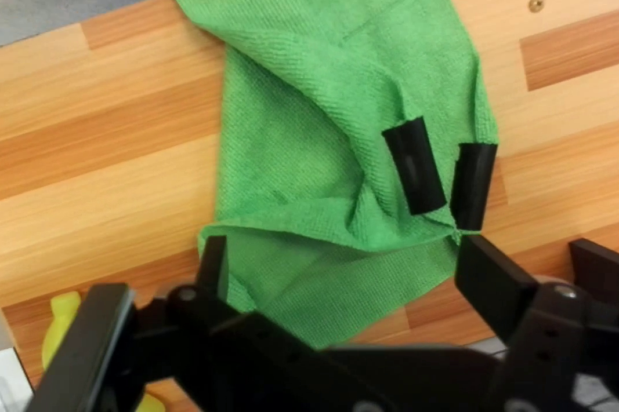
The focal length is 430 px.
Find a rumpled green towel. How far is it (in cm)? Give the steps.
Position in the image: (302, 145)
Endpoints: (217, 174), (496, 147)
Size in the image = sqrt((496 - 217)**2 + (174 - 147)**2) = 280 px
Real size ~ 15.9 cm
Depth = focal length * real size / size in the image = 430 * 15.9 / 280 = 24.4 cm
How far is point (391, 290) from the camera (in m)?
0.261
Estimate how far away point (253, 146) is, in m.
0.237
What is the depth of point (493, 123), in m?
0.243
